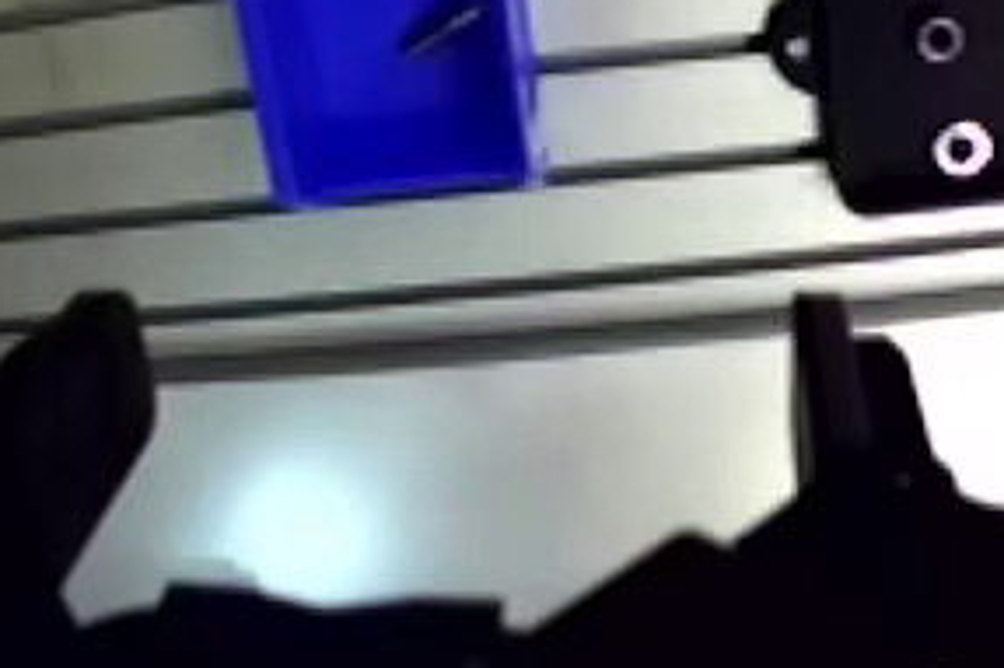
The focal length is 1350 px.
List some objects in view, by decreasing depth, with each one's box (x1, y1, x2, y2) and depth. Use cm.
- metal nut: [931, 119, 994, 178]; 57.2 cm
- metal nut: [913, 14, 966, 63]; 55.2 cm

